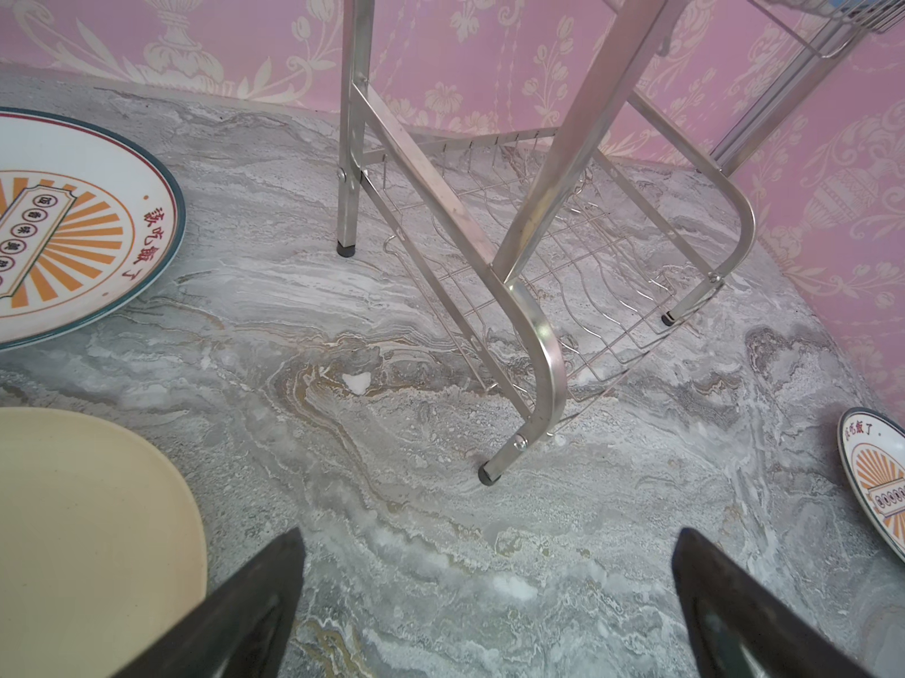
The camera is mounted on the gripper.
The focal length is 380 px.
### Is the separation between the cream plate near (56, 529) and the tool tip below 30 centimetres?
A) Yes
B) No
A)

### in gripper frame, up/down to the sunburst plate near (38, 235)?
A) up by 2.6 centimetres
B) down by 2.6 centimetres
A)

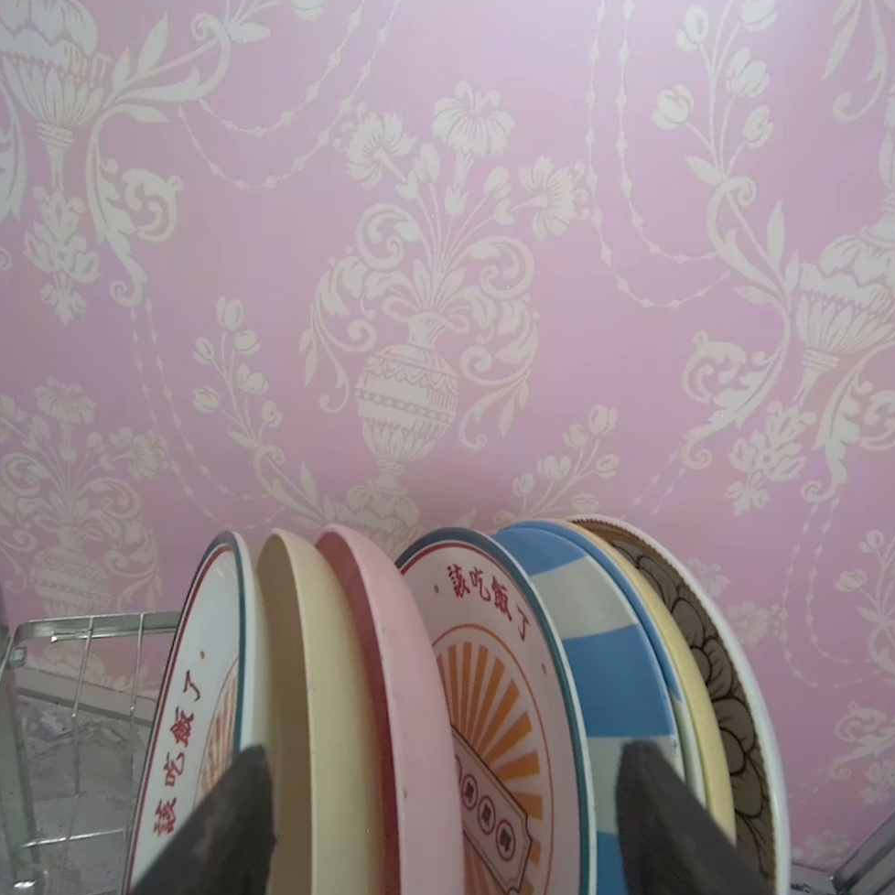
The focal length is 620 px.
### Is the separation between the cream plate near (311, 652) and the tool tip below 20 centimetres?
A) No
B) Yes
B)

